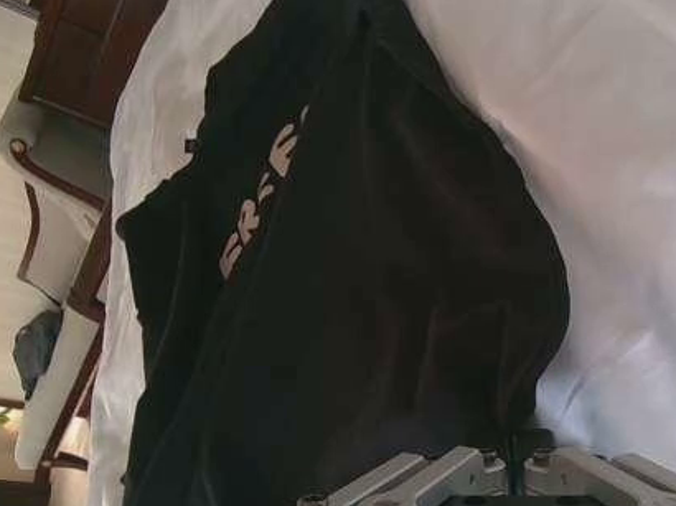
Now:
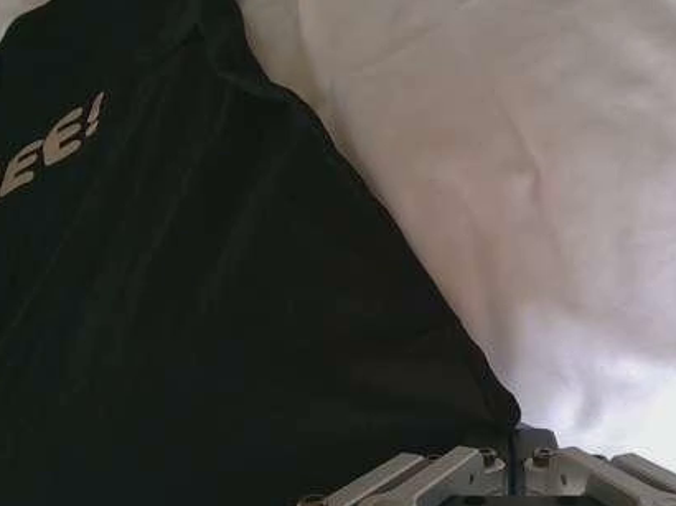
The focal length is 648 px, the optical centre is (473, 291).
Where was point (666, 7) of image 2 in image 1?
out of view
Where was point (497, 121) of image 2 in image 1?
out of view
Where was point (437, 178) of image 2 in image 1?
[654, 189]
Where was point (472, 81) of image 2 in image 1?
[662, 58]
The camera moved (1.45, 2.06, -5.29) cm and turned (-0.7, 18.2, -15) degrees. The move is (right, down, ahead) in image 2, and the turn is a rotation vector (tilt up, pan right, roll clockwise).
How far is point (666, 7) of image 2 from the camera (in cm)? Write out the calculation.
Match in image 1: out of view, so can't triangulate
Depth: about 28.8 cm
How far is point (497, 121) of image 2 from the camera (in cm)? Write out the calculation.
Match in image 1: out of view, so can't triangulate
Depth: about 30.3 cm
